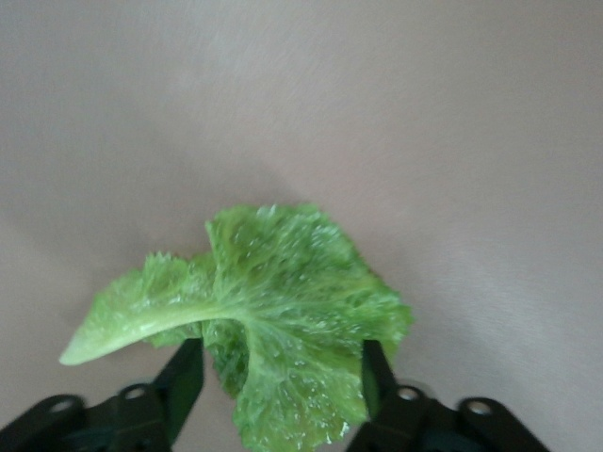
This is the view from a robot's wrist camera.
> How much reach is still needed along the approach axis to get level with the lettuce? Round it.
0.02 meters.
